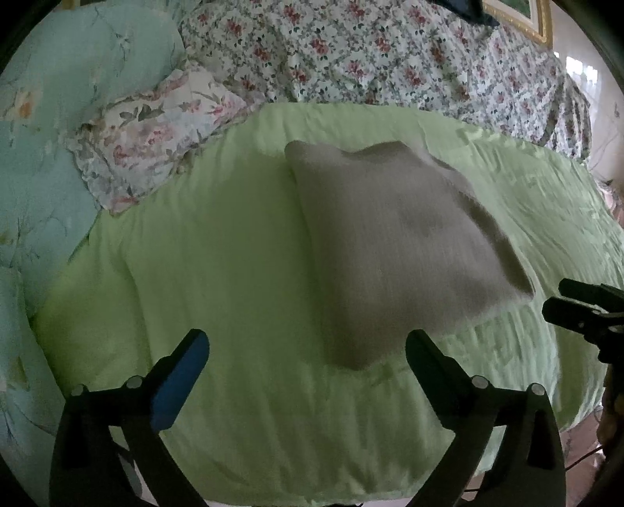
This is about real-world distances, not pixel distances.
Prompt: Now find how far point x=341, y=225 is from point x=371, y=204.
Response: Approx. 4.2 centimeters

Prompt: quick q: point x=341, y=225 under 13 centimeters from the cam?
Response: Nope

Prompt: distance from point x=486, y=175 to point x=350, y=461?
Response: Approx. 53.3 centimeters

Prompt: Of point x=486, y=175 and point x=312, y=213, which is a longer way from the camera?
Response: Point x=486, y=175

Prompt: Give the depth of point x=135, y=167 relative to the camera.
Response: Approx. 33.5 centimeters

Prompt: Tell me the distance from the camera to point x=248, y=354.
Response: Approx. 19.7 centimeters

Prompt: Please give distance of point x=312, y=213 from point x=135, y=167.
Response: Approx. 36.3 centimeters

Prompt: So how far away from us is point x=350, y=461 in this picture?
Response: Approx. 13.7 centimeters

